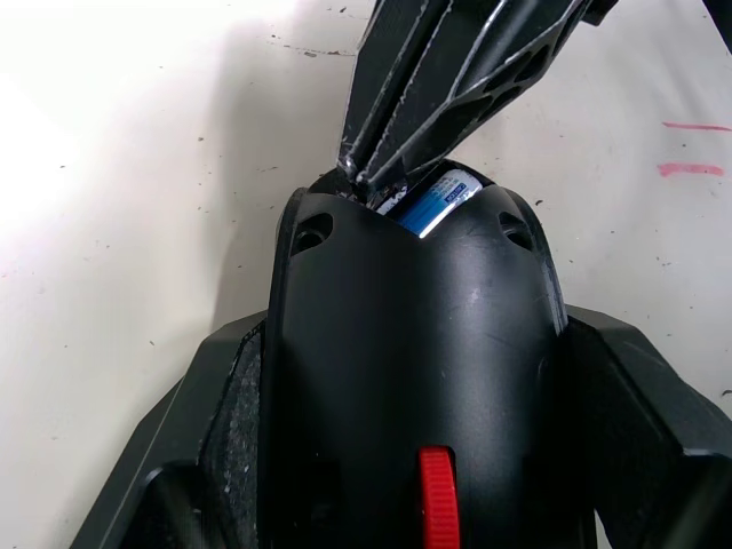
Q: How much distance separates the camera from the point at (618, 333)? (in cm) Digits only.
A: 7.4
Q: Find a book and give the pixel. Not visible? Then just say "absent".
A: absent
